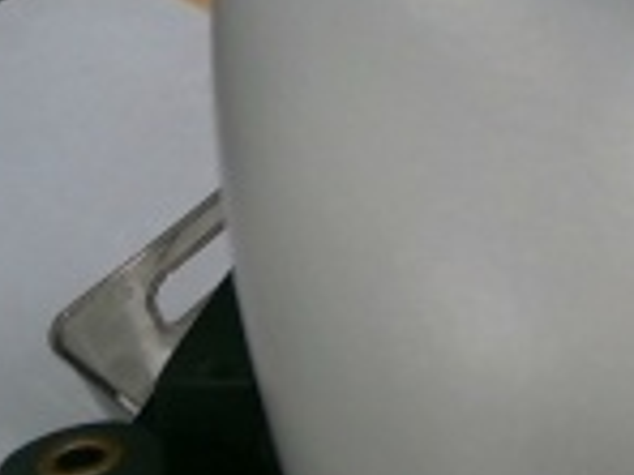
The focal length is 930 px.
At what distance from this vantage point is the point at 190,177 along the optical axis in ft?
1.479

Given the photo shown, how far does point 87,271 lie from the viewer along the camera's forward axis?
0.422 m

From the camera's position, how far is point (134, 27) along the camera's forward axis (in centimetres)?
52.6

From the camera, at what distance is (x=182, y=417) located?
0.271 feet

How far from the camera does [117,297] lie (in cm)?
32.2

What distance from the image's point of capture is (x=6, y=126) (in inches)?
19.14

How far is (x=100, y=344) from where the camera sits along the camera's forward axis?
311mm

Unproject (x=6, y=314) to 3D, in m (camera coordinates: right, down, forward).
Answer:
(-0.124, 0.031, 0.413)

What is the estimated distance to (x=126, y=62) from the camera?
50.8 cm

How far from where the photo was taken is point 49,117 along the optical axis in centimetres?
48.7
